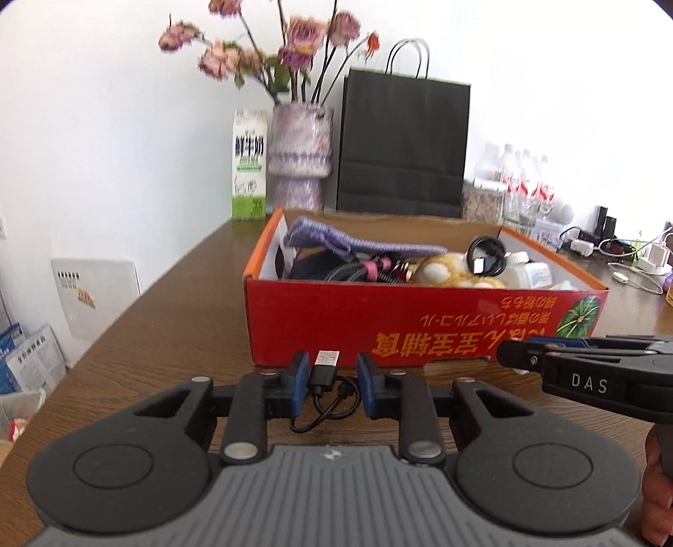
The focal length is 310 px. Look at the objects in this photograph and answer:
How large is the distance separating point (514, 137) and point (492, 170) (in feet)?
0.375

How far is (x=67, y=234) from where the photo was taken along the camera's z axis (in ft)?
2.403

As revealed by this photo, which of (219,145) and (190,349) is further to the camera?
(219,145)

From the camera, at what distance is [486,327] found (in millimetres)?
214

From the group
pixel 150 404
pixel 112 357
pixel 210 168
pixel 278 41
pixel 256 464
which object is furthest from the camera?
pixel 210 168

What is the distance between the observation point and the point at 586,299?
8.36 inches

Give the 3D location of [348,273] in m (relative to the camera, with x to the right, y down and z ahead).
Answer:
(0.011, -0.007, 0.257)

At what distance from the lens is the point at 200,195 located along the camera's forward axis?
0.705 meters

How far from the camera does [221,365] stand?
21.9 centimetres

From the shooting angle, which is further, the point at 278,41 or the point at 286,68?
the point at 278,41

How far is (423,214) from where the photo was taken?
611mm

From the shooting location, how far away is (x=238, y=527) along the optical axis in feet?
0.122

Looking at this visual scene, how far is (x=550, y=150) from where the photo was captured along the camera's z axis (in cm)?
63.8

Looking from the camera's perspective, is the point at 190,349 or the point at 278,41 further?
the point at 278,41

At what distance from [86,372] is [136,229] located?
2.260 ft

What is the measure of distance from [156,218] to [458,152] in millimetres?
743

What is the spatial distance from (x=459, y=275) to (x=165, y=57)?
820mm

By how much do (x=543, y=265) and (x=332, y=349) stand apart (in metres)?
0.252

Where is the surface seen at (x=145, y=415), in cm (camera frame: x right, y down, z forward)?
(-5.4, 3.8, 7.2)

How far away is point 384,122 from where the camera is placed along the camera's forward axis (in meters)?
0.549

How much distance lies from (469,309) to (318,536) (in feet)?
0.641

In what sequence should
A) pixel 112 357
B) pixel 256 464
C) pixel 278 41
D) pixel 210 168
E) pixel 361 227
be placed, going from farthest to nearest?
pixel 210 168 → pixel 278 41 → pixel 361 227 → pixel 112 357 → pixel 256 464

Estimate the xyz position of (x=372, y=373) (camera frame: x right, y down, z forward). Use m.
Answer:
(0.014, 0.033, 0.111)
